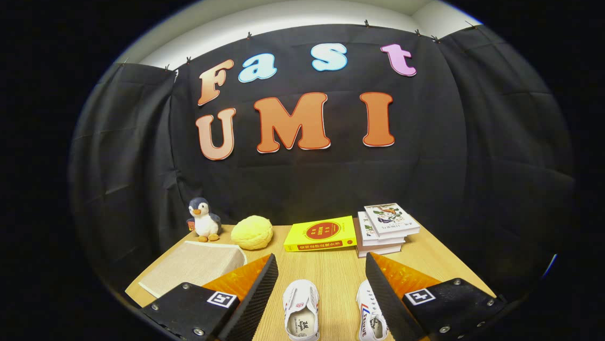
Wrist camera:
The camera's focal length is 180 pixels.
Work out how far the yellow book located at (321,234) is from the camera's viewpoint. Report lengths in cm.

Approximately 59.3 cm.

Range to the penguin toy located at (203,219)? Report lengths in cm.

Approximately 68.5 cm.

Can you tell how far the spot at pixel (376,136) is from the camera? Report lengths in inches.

Approximately 29.9 in.

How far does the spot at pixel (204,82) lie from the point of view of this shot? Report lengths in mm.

Approximately 872 mm.

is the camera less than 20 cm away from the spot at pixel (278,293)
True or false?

False.

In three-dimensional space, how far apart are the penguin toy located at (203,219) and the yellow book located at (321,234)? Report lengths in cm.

Approximately 53.6 cm.

